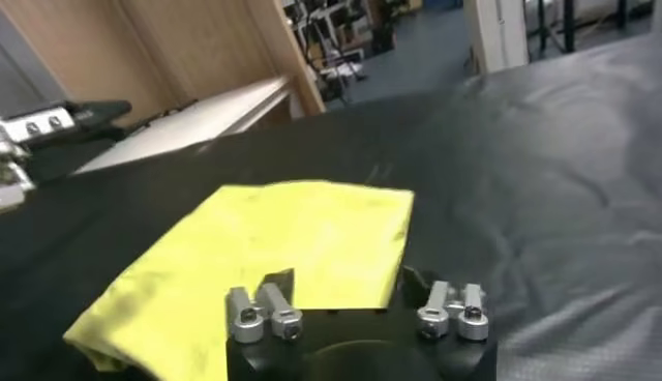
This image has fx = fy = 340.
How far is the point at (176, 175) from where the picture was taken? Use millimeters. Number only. 471
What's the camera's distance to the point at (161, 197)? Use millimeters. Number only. 418
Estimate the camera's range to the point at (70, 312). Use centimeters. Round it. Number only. 26
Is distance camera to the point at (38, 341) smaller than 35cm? yes
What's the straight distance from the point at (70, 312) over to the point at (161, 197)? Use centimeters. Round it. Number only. 18
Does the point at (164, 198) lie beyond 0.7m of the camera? no
